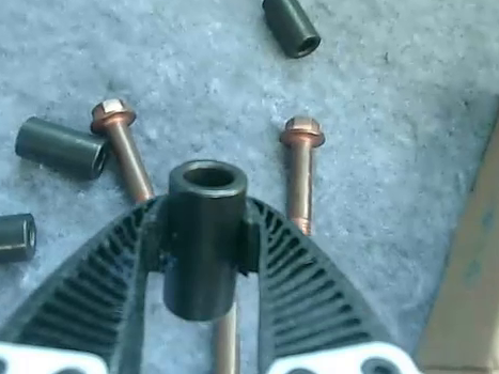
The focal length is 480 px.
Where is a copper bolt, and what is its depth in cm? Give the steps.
Pixel: (113, 118)
Opposite edges: (101, 103), (151, 184)
Span in pixels = √((151 − 101)² + (184 − 103)²) = 95 px
Real span ≈ 4.1 cm
Distance from the camera = focal length × real span ÷ span in pixels = 480 × 4.1 ÷ 95 = 20.7 cm
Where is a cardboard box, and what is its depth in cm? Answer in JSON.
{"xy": [493, 322], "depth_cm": 15.0}
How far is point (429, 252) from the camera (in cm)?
21.0
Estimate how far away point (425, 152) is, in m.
0.234
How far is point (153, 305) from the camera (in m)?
0.185
